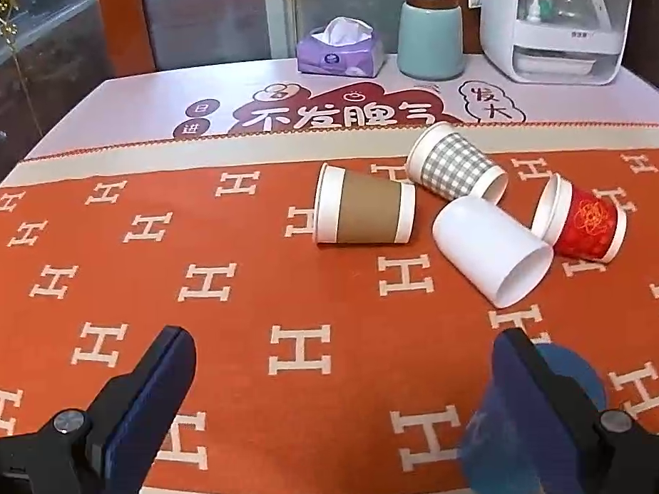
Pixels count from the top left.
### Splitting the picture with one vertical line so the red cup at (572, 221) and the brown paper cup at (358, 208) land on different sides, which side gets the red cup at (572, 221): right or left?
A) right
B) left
A) right

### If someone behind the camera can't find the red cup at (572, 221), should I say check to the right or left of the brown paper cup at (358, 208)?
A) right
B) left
A) right

